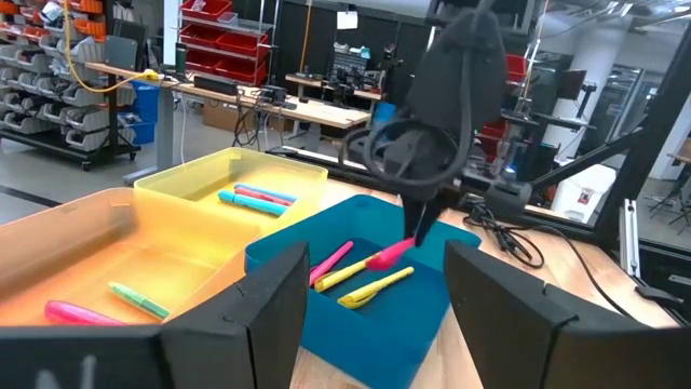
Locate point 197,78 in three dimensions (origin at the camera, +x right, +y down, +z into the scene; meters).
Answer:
(-0.977, -0.770, 2.241)

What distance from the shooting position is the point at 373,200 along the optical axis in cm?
52.3

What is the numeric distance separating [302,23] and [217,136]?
2066 millimetres

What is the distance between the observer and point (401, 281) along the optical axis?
45.2 centimetres

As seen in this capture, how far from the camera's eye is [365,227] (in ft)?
1.751

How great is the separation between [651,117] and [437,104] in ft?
2.024

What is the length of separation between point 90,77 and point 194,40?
77.6 cm

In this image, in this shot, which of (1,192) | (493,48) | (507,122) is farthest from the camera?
(507,122)

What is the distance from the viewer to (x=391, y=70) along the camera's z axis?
468.9cm

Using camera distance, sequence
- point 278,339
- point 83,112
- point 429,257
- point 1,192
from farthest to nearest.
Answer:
point 83,112 > point 1,192 > point 429,257 > point 278,339

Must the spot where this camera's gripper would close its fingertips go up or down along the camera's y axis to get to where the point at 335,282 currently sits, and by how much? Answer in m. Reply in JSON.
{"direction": "down", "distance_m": 0.079}

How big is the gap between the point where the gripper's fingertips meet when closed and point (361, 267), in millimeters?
345

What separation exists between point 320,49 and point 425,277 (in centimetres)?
485.8

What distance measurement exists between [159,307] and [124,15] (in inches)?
113.14

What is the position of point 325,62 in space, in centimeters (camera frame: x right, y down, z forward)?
(-31.9, -188.4, 484.5)

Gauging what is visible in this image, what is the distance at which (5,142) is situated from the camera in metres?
2.823

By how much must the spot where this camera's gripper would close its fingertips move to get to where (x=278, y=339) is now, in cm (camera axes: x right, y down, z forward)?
(-2.5, 1.1, -3.6)

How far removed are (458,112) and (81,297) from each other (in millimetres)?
367

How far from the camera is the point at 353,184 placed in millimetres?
774

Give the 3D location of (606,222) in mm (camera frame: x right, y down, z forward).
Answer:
(516, 48, 692)

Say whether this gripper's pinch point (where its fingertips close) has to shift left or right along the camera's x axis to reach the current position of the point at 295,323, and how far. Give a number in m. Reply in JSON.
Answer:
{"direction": "left", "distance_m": 0.023}

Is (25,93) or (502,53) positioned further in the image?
(25,93)

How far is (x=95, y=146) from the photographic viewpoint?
268.8 centimetres

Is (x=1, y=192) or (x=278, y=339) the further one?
(x=1, y=192)

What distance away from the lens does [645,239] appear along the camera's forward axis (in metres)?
0.739

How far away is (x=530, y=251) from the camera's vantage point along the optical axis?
0.616m
